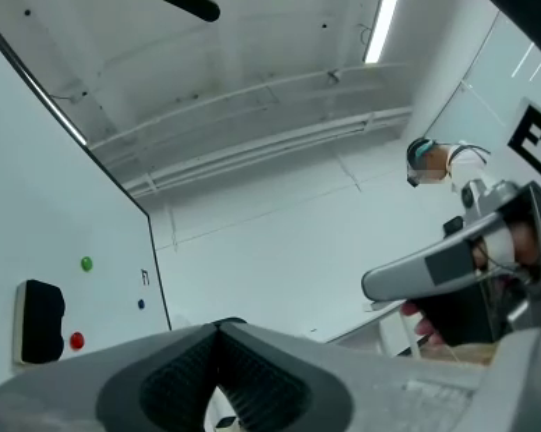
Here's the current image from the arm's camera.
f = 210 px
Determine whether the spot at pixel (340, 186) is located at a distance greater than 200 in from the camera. nope
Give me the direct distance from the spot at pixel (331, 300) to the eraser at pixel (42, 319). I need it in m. About 2.609 m apart.
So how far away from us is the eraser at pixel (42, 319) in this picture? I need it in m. Roughly 0.148 m.
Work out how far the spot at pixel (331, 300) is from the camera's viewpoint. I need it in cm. I'd say 241.1 cm.
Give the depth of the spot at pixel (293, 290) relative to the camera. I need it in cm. Somewhere near 239.8 cm.
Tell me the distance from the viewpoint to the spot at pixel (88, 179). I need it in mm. I'd say 412 mm.
